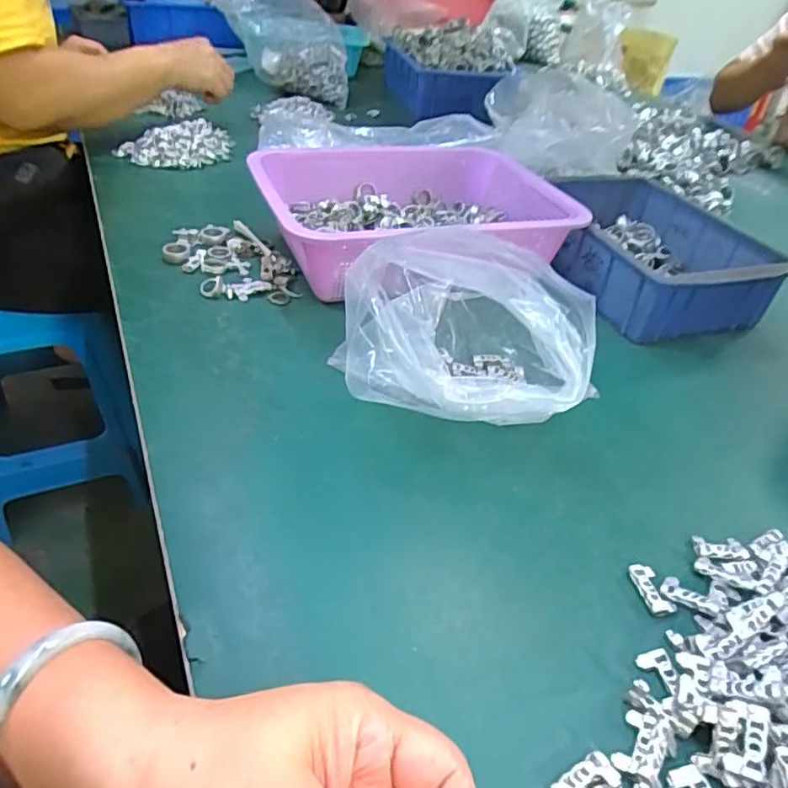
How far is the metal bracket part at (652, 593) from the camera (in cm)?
34.3
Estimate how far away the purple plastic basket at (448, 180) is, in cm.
62.8
